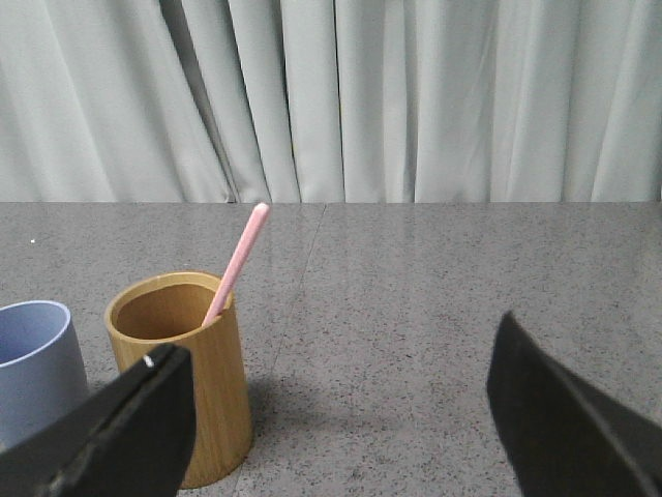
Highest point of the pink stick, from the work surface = 8 inches
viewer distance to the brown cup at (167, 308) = 15 inches
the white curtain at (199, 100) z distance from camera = 30 inches
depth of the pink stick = 11 inches
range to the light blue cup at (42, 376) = 14 inches
